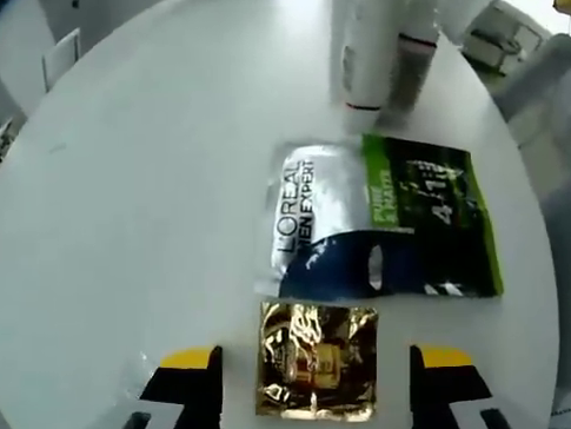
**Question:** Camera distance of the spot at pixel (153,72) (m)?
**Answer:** 0.277

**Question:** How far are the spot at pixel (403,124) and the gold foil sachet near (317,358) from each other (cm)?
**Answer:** 18.2

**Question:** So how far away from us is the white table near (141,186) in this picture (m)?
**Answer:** 0.175

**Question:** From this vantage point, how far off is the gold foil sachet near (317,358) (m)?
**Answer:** 0.110

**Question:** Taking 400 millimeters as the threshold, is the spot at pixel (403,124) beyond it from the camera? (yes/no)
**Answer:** No.

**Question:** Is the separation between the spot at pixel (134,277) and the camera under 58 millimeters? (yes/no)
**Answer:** No.

